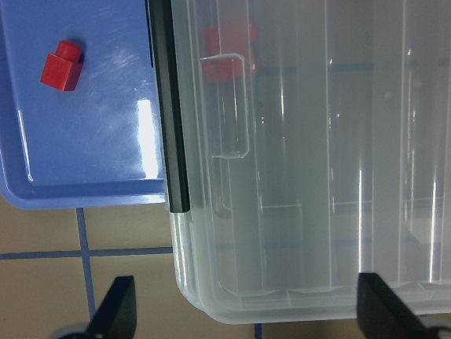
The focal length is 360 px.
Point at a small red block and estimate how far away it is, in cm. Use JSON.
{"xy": [62, 65], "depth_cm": 43.7}
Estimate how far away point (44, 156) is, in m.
0.484
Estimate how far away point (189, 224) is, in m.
0.313
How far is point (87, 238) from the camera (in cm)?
50.8
